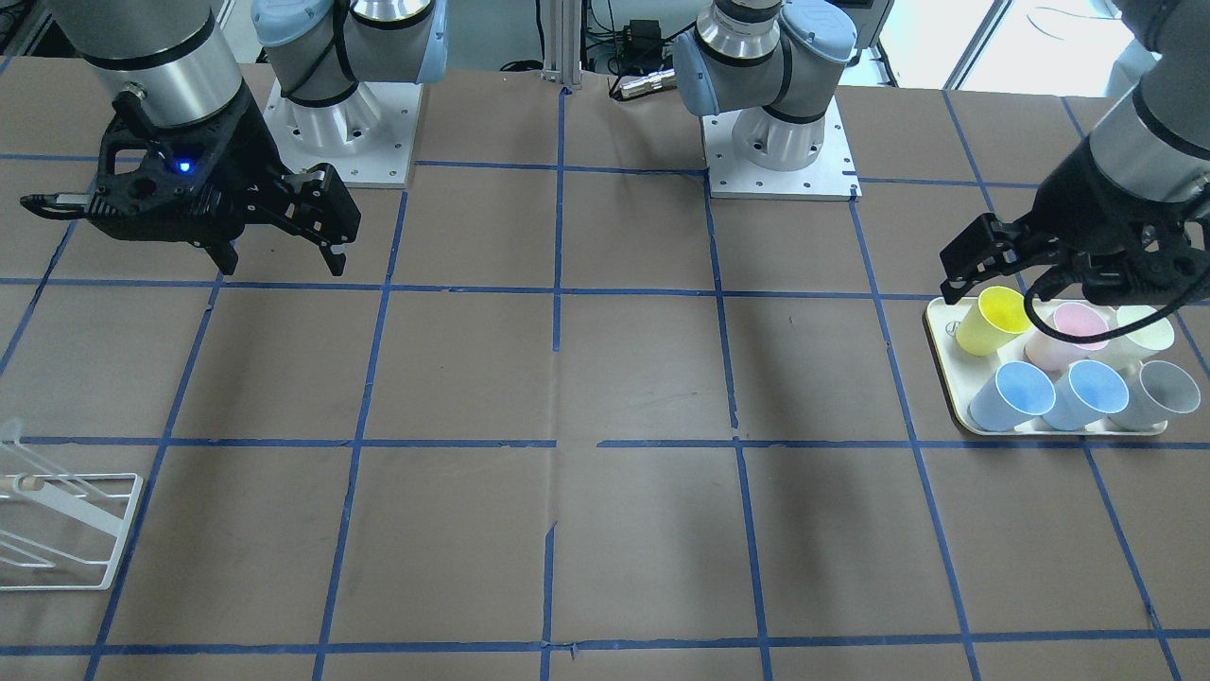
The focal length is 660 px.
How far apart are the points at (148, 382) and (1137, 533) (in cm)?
128.4
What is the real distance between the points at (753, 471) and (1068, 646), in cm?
39.9
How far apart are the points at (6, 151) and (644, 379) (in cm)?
107.6
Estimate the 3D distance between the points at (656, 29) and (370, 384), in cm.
188.7
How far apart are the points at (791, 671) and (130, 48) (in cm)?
79.6
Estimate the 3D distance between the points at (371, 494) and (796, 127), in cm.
82.2
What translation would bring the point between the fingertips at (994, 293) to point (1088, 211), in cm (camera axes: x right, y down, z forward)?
-1.9, -4.5, -14.2
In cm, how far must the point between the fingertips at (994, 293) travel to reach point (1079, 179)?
15.4
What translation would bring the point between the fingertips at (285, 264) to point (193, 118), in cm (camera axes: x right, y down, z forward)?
2.3, -6.9, -16.0
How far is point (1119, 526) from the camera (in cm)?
83.3
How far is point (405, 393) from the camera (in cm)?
87.8
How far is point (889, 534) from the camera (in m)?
0.816
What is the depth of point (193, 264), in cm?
95.8
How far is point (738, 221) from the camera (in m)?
1.050
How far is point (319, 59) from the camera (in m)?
0.922
